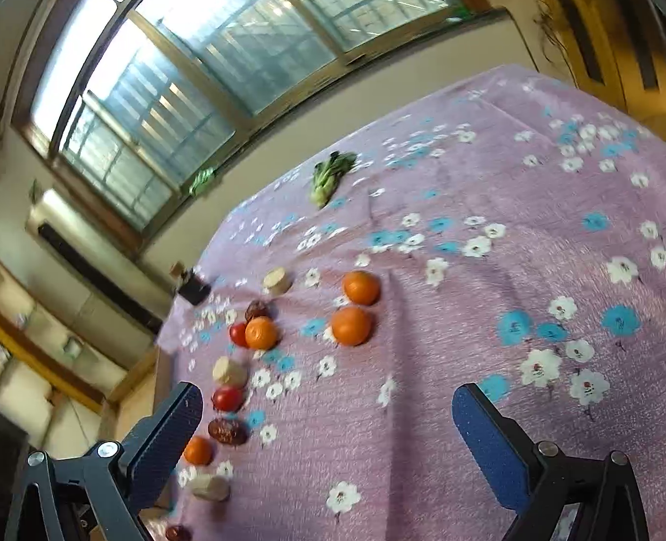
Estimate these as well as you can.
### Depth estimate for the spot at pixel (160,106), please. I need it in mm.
~1431 mm.

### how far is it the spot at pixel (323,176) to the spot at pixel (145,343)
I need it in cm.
~229.2 cm.

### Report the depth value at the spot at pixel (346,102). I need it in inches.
~46.7 in.

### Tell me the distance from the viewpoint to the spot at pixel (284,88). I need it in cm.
~135.3 cm.

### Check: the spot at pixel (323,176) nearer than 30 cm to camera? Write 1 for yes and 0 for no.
0

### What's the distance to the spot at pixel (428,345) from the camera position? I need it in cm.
~20.7 cm.

